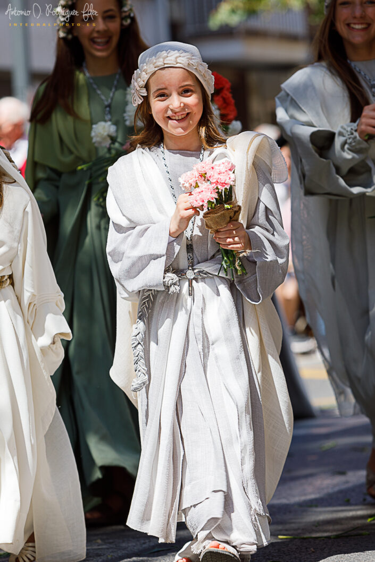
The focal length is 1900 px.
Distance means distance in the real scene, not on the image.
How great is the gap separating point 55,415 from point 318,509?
2.59 meters

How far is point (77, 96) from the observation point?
10648mm

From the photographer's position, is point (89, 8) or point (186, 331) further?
point (89, 8)

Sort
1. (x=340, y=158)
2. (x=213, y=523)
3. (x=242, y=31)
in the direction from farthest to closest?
1. (x=242, y=31)
2. (x=340, y=158)
3. (x=213, y=523)

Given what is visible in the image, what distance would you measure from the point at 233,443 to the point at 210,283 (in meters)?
0.71

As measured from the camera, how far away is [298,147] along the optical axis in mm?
9766

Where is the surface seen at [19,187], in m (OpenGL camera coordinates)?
(-0.71, 0.40, -8.02)

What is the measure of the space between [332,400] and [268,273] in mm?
10791

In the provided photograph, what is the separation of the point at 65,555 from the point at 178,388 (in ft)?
3.20

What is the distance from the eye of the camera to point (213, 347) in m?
7.75

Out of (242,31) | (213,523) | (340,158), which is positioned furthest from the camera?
(242,31)

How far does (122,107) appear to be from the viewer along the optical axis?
10.6 m

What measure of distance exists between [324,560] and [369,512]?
1.83m

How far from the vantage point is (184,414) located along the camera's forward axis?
7.61 meters

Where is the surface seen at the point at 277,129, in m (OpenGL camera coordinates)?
(1.16, 1.95, -24.50)

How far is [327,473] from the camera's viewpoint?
477 inches

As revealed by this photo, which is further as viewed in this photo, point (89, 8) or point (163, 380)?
point (89, 8)

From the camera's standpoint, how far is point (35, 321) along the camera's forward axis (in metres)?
8.01

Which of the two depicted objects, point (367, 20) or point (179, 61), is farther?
point (367, 20)

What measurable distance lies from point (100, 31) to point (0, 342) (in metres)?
3.23

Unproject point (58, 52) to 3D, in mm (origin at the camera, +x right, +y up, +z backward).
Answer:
(-726, 1284, -10687)

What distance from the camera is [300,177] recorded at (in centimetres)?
998

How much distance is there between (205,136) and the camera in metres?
8.20
